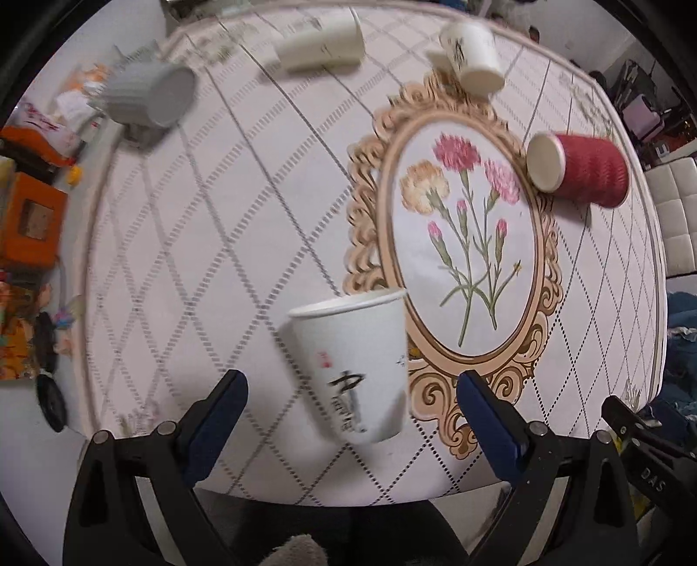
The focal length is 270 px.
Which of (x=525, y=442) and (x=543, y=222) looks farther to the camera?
(x=543, y=222)

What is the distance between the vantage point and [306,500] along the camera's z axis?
202 mm

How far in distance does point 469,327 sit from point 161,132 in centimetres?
40.2

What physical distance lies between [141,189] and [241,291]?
0.603 ft

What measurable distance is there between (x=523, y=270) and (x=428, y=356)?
0.13m

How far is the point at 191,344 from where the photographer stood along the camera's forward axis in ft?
0.68

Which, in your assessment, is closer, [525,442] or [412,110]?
[525,442]

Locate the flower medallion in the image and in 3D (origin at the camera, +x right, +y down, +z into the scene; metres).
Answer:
[461,243], at (0.099, -0.045, 0.220)

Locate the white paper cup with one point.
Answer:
(355,365)

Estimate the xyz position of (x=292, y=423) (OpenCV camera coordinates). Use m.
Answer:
(-0.050, 0.110, 0.207)

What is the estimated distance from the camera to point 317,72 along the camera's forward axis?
22.7cm

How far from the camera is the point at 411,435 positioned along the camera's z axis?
209 millimetres

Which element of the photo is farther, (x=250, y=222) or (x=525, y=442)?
(x=250, y=222)

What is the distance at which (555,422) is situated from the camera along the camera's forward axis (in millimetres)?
214

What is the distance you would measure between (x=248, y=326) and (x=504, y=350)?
0.753 feet

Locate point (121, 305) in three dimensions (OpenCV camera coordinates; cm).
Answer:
(-24.3, 1.2, 20.7)

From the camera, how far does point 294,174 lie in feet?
0.72

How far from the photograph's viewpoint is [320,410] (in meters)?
0.21

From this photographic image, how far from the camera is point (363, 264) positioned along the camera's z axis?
21.6 cm
